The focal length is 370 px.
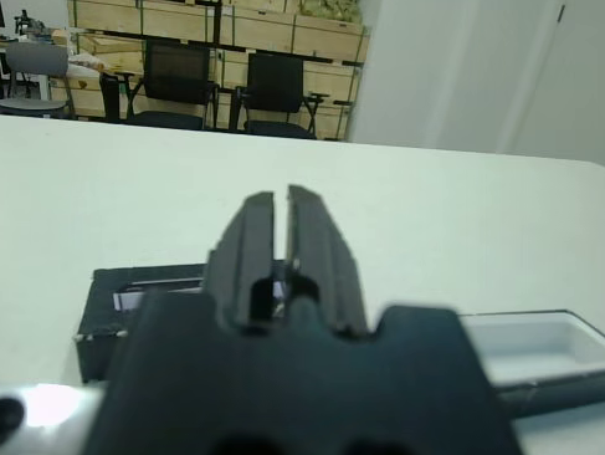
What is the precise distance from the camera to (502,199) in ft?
1.624

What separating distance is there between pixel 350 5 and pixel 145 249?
10.072 feet

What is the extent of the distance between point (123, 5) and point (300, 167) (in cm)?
280.3

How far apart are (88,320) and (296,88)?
2.600 metres

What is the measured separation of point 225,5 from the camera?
103.36 inches

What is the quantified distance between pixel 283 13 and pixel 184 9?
0.712 meters

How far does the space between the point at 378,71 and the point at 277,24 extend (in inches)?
31.19

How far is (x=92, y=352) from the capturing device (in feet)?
0.476

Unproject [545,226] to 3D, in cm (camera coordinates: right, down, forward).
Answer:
(26.8, -0.1, 42.5)

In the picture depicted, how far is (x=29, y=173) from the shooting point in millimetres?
355

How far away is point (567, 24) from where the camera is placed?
245.1 centimetres

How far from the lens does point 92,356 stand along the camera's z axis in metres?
0.146

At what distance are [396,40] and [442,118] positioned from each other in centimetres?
65.0

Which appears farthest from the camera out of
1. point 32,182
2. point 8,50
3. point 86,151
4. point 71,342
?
point 8,50

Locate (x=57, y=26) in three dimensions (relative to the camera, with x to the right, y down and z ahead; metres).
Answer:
(-2.054, -1.690, 2.933)

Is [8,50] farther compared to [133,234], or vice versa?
[8,50]

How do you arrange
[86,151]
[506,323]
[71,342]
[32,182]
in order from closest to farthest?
[71,342], [506,323], [32,182], [86,151]

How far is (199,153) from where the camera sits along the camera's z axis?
50.7 cm

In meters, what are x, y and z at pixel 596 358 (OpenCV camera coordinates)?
(0.153, 0.068, 0.199)

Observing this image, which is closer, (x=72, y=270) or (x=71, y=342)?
(x=71, y=342)

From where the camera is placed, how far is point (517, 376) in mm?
169

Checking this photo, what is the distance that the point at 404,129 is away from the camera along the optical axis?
2794 millimetres

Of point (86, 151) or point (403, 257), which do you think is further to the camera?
point (86, 151)
